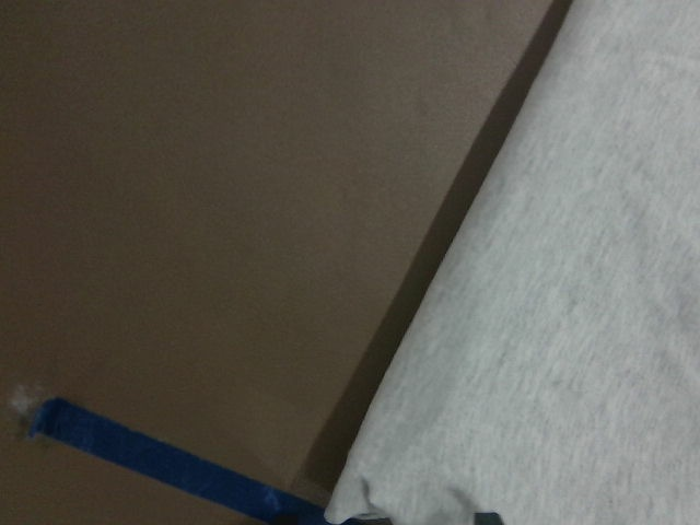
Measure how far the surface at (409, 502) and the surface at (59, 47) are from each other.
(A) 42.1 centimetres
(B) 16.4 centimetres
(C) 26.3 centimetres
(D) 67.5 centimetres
B
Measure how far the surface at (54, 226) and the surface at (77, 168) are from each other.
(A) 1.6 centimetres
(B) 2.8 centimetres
A
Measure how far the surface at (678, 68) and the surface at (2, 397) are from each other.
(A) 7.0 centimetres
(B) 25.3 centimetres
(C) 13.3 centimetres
B
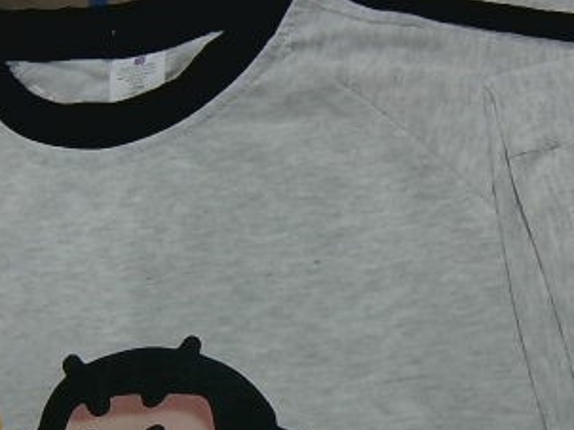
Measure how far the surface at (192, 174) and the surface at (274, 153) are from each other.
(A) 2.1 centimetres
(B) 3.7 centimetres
B
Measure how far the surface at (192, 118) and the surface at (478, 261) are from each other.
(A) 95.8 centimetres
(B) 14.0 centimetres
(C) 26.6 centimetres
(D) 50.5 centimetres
B
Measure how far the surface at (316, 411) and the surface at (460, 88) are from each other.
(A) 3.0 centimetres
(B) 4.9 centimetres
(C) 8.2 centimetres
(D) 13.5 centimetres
D
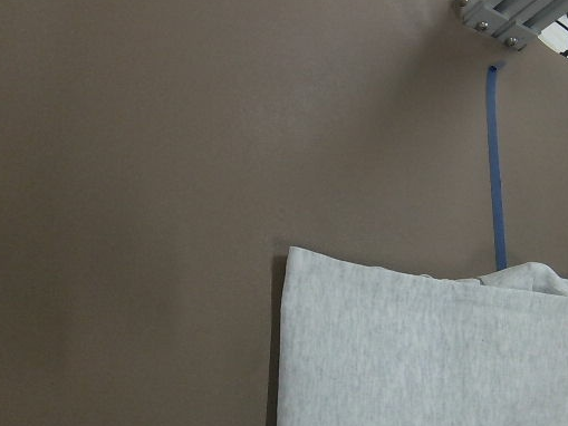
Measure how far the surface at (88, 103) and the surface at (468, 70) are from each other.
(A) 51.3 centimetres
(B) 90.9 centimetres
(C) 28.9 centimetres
C
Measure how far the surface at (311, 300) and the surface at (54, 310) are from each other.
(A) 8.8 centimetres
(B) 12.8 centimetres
B
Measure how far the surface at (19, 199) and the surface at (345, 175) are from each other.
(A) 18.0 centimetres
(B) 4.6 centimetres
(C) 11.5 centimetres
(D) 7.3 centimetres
A
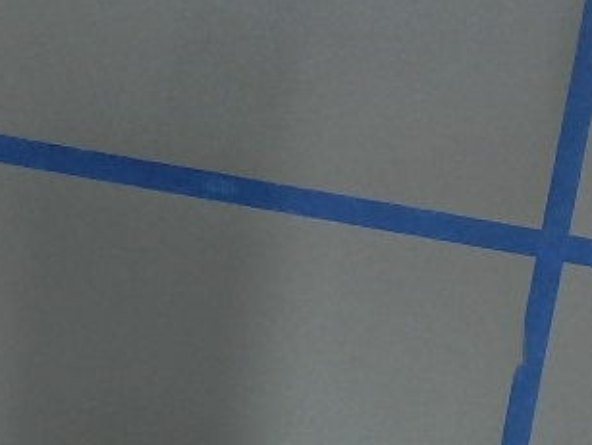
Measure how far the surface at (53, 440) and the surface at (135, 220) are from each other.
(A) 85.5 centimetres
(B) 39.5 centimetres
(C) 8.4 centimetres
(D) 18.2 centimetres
C
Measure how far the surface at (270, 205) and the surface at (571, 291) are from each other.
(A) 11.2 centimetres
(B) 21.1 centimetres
A
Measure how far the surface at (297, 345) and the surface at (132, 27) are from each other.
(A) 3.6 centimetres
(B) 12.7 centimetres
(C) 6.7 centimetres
B
